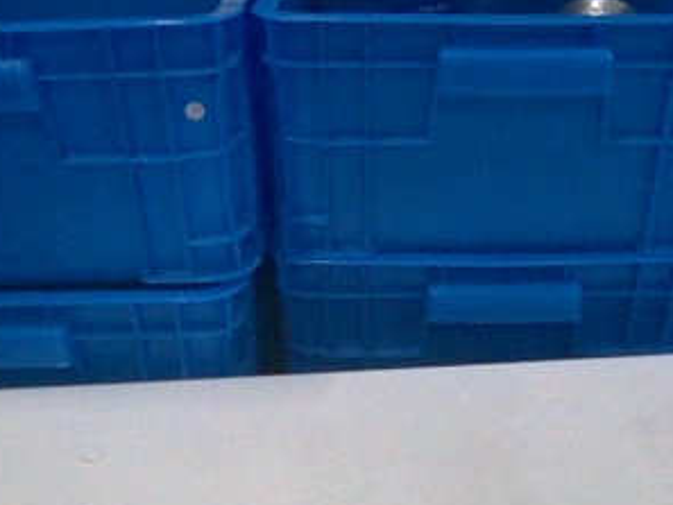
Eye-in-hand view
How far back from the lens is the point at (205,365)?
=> It's roughly 586 mm from the lens.
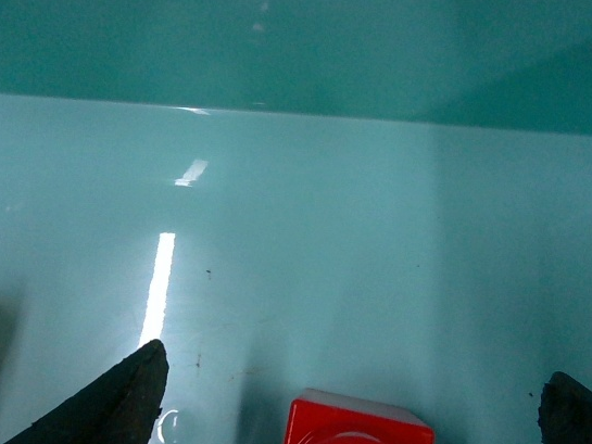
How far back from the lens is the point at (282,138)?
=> It's roughly 140 mm from the lens.
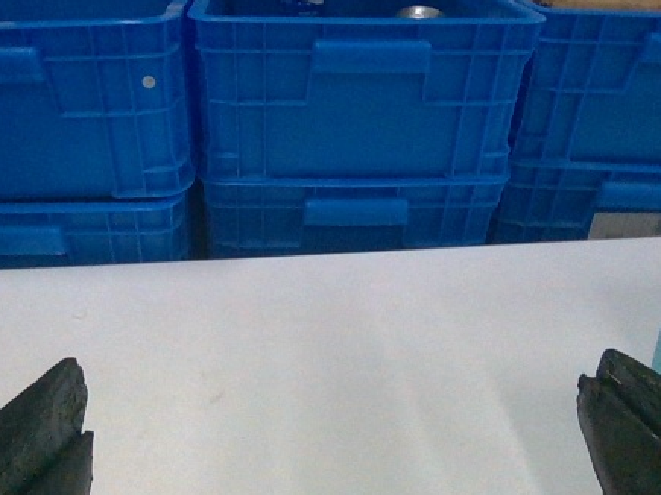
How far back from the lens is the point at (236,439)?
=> It's roughly 398 mm from the lens.
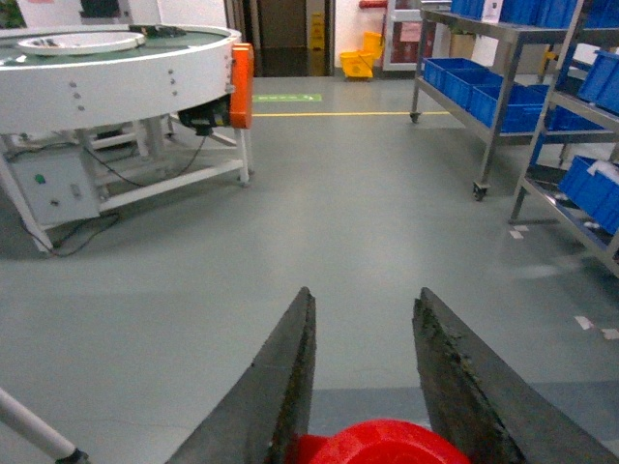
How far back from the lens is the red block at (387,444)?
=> It's roughly 60 mm from the lens.
